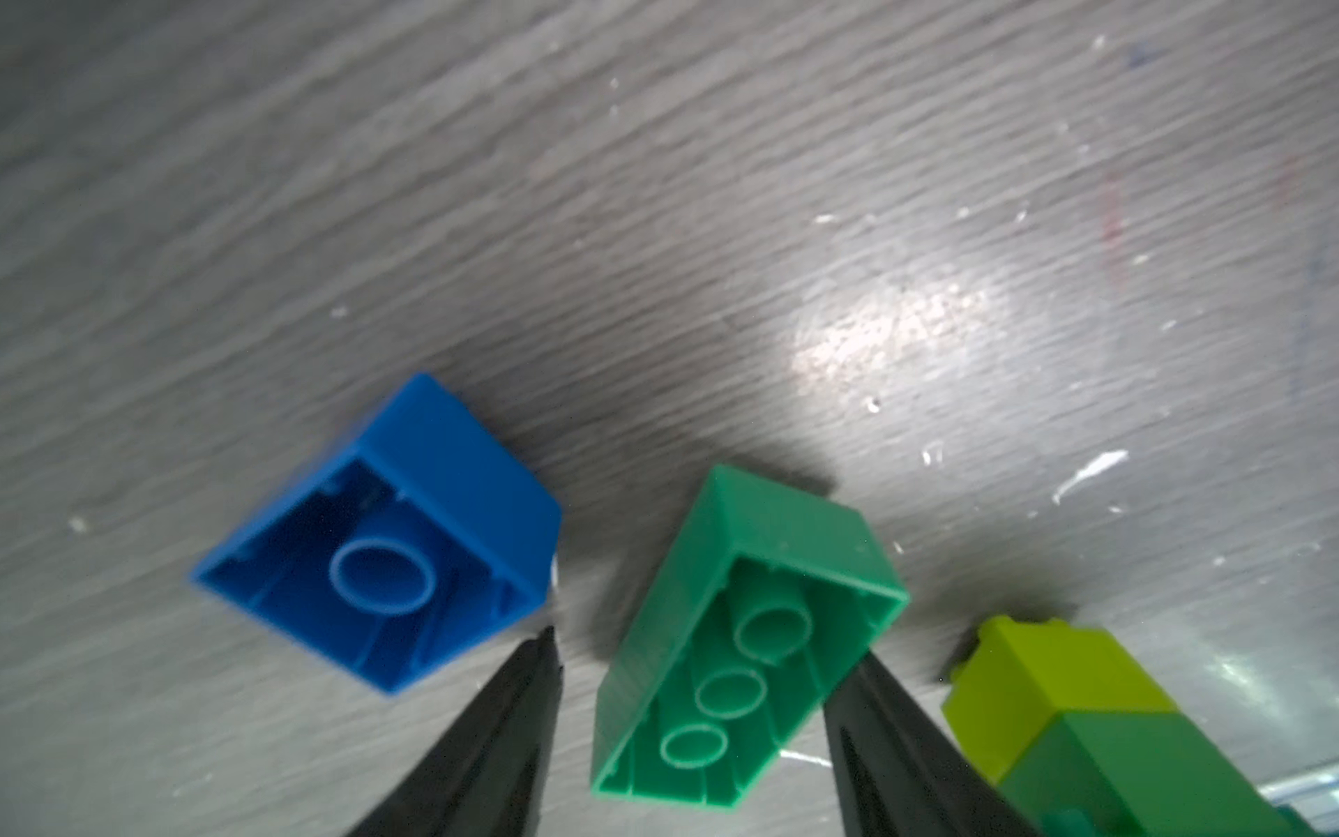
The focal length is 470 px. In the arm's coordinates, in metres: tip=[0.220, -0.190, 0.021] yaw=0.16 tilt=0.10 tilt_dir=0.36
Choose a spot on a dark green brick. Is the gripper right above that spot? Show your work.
Dark green brick: at (740, 653)
Where the gripper would land: (682, 668)
Offset right in the image ≈ 0.009 m
Offset up in the image ≈ 0.018 m
Image right, in the arm's axes = (cos(yaw), sin(yaw)) = (cos(0.16), sin(0.16)) = (0.987, 0.159)
Image up, in the arm's axes = (-sin(yaw), cos(yaw)) = (-0.159, 0.987)
Move = offset right × image right + offset up × image up = 0.009 × (0.987, 0.159) + 0.018 × (-0.159, 0.987) = (0.006, 0.019) m
Goal = tip + move = (0.220, -0.190) + (0.006, 0.019) = (0.226, -0.171) m
Length of the move = √(0.006² + 0.019²) = 0.01992 m
Lined up (within 0.02 m)? 0.01992 < 0.02, so yes
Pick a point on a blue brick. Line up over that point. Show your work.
Blue brick: at (392, 537)
Where the gripper would land: (682, 668)
Offset right in the image ≈ -0.039 m
Offset up in the image ≈ 0.046 m
Image right, in the arm's axes = (cos(yaw), sin(yaw)) = (cos(0.16), sin(0.16)) = (0.987, 0.159)
Image up, in the arm's axes = (-sin(yaw), cos(yaw)) = (-0.159, 0.987)
Move = offset right × image right + offset up × image up = -0.039 × (0.987, 0.159) + 0.046 × (-0.159, 0.987) = (-0.046, 0.039) m
Goal = tip + move = (0.220, -0.190) + (-0.046, 0.039) = (0.174, -0.151) m
Length of the move = √((-0.046)² + 0.039²) = 0.060 m
Lined up before the move (within 0.02 m)? 0.060 ≥ 0.02, so no
